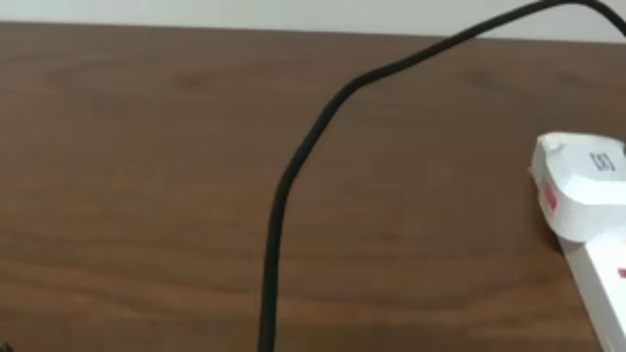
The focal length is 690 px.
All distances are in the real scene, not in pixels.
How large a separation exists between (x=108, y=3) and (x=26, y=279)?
0.340 meters

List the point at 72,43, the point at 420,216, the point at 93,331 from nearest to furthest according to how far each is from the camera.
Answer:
the point at 93,331 < the point at 420,216 < the point at 72,43

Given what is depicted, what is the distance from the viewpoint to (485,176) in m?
0.433

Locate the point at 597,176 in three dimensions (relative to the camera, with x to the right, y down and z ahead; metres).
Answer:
(0.138, 0.000, 0.328)

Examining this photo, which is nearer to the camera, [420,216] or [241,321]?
[241,321]

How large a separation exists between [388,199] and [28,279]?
0.203m

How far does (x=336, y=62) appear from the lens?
22.36 inches

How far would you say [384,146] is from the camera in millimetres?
461

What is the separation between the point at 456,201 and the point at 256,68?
0.732 ft

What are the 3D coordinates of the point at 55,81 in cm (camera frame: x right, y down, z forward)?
(-20.1, -7.5, 53.5)

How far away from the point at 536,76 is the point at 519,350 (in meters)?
0.298

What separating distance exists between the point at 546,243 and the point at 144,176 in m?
0.243

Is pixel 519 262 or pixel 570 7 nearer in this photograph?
pixel 519 262

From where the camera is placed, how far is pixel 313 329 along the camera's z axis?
12.82 inches

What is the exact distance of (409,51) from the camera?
59.0 cm

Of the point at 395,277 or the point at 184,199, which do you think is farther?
the point at 184,199

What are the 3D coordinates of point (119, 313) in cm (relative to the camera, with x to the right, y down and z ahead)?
(-9.3, 6.5, 33.4)

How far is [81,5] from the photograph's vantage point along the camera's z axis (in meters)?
0.620

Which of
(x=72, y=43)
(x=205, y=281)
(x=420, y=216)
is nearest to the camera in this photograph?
(x=205, y=281)

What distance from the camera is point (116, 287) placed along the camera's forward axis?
13.69 inches

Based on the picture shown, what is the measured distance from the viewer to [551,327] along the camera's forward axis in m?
0.327

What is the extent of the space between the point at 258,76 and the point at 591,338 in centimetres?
32.2

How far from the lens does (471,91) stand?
1.730 ft
